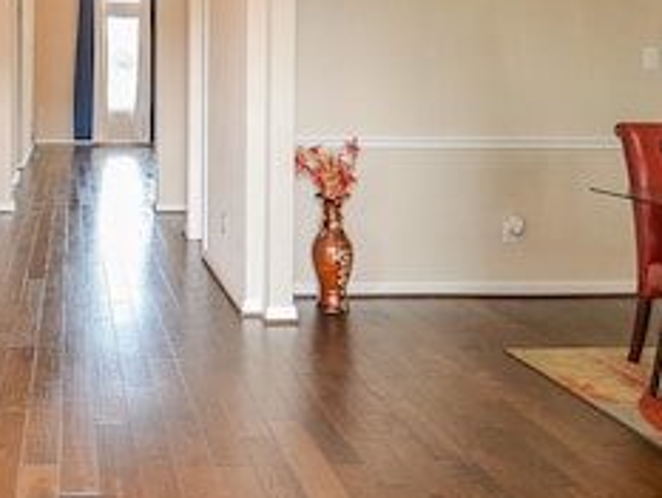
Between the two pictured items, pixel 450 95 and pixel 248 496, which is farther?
pixel 450 95

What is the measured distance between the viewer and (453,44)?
5252mm

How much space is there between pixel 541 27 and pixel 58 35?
31.0 ft

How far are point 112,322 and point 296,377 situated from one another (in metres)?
1.08

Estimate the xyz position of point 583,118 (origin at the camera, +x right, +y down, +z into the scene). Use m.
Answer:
(1.41, -0.79, 5.55)

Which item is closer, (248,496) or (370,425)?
(248,496)

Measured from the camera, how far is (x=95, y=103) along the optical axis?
1336 cm

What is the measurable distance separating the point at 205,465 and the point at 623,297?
3464mm

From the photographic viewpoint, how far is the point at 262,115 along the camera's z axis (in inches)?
176

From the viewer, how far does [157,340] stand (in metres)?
4.16

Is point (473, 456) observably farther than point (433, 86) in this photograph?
No

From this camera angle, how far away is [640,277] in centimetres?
425

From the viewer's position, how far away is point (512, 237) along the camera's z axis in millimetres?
5533

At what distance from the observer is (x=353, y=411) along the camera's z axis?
3.51 metres

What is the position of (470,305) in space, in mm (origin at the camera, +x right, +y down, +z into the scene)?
(711, 282, 5274)

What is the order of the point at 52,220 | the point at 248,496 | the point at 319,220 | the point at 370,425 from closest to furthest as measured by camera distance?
the point at 248,496 → the point at 370,425 → the point at 319,220 → the point at 52,220

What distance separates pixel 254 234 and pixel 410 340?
2.91ft

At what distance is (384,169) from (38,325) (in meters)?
2.17

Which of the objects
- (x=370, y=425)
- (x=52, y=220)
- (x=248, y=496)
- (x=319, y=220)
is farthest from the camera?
(x=52, y=220)

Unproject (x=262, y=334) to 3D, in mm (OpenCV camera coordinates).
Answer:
(-351, 402, 4409)

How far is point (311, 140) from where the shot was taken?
16.8 ft

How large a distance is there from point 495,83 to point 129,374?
285 centimetres

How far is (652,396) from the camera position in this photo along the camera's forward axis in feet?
12.9
